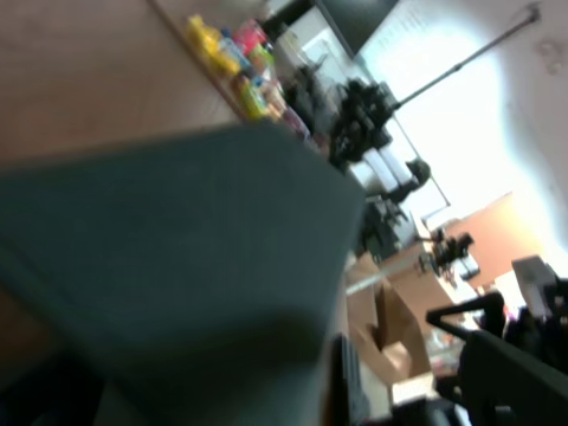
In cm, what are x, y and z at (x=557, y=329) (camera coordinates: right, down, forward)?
(24.4, 10.4, 34.1)

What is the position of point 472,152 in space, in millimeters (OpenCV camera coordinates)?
(1593, -514, 3250)

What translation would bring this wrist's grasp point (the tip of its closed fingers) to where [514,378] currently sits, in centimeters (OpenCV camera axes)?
(4.6, -0.2, -2.1)

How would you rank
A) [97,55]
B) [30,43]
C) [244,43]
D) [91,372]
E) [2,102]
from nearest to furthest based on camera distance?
[91,372] < [2,102] < [30,43] < [97,55] < [244,43]

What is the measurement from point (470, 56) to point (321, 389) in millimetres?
3208

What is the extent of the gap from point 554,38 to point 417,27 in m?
1.002

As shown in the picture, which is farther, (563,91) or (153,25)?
(563,91)

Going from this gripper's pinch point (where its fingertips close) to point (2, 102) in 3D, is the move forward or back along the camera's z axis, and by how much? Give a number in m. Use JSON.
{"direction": "forward", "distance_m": 0.280}

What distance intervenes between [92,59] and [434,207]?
330.0 centimetres

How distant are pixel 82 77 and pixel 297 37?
1.209 meters

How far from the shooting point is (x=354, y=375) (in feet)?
2.164

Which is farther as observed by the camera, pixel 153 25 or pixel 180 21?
pixel 180 21

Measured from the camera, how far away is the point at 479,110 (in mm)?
3173

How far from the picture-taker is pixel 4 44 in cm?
41.5

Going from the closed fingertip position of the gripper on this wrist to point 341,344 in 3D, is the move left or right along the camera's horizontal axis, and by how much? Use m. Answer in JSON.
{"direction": "right", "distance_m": 0.107}

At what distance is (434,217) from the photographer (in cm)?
342.9

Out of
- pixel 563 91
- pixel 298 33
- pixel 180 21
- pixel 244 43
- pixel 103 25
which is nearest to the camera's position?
pixel 103 25

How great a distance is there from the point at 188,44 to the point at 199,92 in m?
0.160

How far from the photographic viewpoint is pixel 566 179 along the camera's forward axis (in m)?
2.996

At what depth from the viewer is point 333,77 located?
1765mm

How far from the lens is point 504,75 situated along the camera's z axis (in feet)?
10.034

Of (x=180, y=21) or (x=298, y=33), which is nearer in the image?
(x=180, y=21)

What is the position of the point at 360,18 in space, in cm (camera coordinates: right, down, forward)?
(29.8, -76.0, 149.8)

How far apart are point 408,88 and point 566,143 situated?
4.180 feet

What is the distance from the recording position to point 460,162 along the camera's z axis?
3297mm

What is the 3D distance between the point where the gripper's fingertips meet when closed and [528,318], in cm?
37.2

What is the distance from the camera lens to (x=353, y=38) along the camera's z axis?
152.7cm
